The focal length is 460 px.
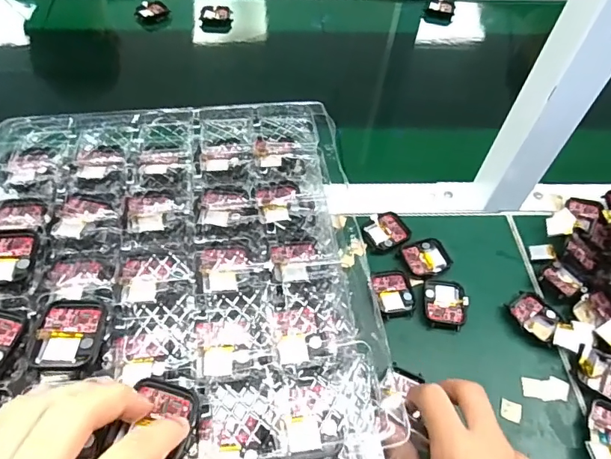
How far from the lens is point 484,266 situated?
1.487ft

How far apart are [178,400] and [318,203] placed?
0.168m

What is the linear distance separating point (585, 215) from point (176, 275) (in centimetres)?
41.5

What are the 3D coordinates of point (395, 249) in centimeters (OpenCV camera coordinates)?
(8.7, 2.0, 45.2)

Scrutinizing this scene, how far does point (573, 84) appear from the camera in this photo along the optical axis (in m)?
0.365

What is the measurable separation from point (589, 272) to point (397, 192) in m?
0.194

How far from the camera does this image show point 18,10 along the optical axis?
97.2 centimetres

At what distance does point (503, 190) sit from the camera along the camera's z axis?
473 mm

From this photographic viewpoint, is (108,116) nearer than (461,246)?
Yes

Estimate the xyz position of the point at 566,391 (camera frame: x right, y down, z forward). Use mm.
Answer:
(213, 132, 386)

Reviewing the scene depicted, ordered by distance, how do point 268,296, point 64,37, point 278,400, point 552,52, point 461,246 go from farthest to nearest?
1. point 64,37
2. point 461,246
3. point 552,52
4. point 268,296
5. point 278,400

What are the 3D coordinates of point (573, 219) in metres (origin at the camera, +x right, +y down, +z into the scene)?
(0.268, -0.010, 0.474)

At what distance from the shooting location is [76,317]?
271mm

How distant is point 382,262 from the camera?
445 mm

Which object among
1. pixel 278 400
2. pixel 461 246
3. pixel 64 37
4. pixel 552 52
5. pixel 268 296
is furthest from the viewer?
pixel 64 37

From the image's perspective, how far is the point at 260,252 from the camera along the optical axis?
31.4 centimetres

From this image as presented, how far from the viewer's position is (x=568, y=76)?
358 millimetres

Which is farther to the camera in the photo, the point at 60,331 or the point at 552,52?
the point at 552,52

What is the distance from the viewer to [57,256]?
307 mm

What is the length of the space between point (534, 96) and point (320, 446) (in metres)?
0.326

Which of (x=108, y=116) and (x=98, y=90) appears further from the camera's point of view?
(x=98, y=90)

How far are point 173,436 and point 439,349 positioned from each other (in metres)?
0.256

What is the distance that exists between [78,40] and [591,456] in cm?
120.8
